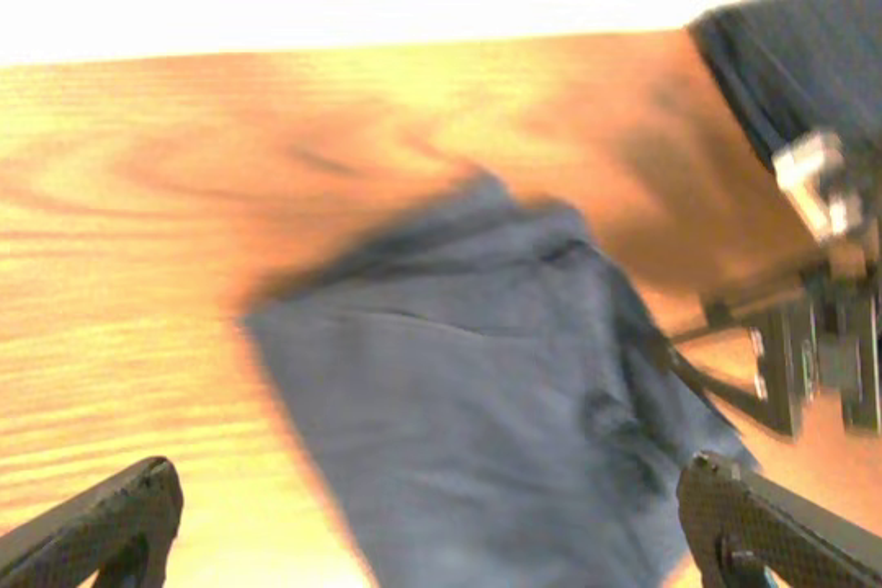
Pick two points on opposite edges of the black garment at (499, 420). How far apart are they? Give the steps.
Real size ≈ 26.1 cm
Edges: (346, 516), (652, 326)
Size in pixels = √((652 − 346)² + (516 − 326)²) = 360 px
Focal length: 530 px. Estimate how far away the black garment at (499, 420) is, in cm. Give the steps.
Depth = focal length × real size / size in pixels = 530 × 26.1 / 360 = 38.4 cm
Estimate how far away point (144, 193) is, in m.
0.367
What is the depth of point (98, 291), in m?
0.341
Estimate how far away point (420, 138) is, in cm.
42.4
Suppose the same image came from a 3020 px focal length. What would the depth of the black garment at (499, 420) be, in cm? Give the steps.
Depth = focal length × real size / size in pixels = 3020 × 26.1 / 360 = 218.9 cm
